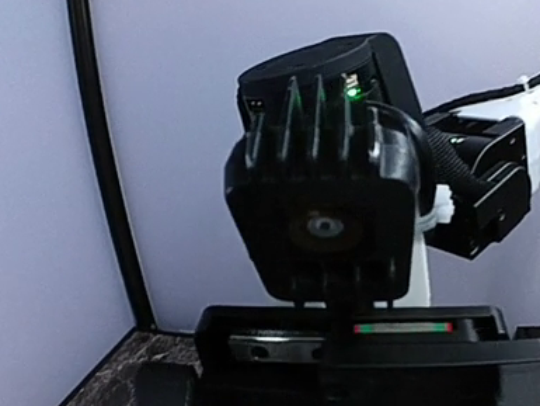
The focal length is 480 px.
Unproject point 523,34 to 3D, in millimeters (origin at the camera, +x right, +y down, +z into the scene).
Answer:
(344, -236, 570)

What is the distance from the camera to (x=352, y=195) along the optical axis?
9.7 cm

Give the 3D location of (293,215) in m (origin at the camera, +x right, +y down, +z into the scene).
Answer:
(0.005, 0.003, 0.104)

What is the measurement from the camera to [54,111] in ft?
2.518

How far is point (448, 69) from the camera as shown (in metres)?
0.628

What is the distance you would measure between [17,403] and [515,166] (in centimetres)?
75.0

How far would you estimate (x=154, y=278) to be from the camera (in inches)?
37.69

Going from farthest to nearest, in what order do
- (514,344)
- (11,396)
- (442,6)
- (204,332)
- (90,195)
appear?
(90,195), (11,396), (442,6), (204,332), (514,344)

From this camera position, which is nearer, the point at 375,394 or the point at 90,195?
the point at 375,394

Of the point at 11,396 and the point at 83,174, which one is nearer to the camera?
the point at 11,396

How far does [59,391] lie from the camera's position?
0.733 metres

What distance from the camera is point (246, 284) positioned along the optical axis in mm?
883

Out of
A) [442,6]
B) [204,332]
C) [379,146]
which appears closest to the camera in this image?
[379,146]

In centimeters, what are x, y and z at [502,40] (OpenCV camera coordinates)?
(31.6, -22.9, 58.4)

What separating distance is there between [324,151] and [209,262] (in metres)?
0.818

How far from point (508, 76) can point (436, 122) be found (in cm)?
41.7

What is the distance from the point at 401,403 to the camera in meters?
0.129

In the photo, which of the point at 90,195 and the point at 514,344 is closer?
the point at 514,344

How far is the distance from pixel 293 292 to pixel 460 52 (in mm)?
593

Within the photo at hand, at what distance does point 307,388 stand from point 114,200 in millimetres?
810

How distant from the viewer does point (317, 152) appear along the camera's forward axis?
93 millimetres

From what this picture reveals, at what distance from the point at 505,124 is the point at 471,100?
0.214 ft

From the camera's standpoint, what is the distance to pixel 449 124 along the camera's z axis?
10.79 inches
